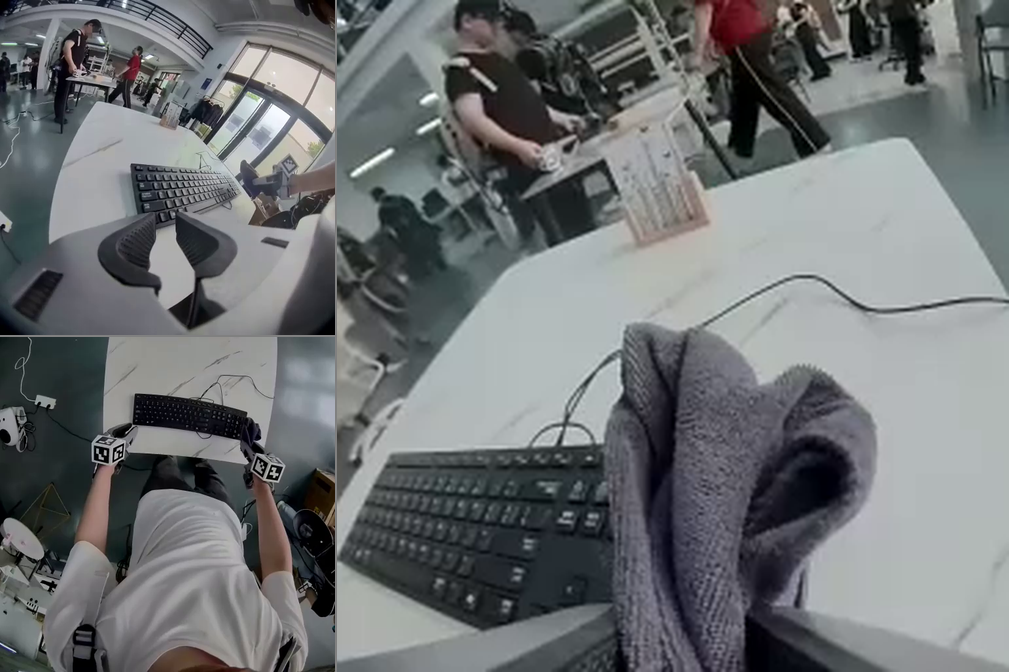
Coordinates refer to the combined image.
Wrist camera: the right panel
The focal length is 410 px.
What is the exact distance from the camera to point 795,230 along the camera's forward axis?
15.82 inches

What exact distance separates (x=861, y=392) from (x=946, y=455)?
0.204 feet

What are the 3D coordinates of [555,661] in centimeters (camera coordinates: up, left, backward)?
(-6.0, 2.3, -6.2)

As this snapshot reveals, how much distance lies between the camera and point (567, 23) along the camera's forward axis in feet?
11.405

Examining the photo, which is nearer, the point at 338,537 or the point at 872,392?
the point at 872,392

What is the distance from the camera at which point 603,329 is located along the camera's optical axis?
41.6 cm

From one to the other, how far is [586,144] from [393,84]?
359.2 cm

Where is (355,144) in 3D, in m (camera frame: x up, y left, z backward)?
(2.226, 3.517, -3.937)

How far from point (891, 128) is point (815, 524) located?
11.148 feet

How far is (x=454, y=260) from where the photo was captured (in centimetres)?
432.0

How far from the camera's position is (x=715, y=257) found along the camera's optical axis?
0.429m

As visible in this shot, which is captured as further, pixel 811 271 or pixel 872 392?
pixel 811 271

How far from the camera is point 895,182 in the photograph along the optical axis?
1.304 ft

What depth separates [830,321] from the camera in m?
0.281

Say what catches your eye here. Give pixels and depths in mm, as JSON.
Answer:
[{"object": "keyboard", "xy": [479, 518], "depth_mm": 254}, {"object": "cloth", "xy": [712, 480], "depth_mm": 91}]

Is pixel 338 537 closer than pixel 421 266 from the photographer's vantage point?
Yes

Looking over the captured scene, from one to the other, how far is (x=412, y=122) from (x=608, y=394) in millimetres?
5218

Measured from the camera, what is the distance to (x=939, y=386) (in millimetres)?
203
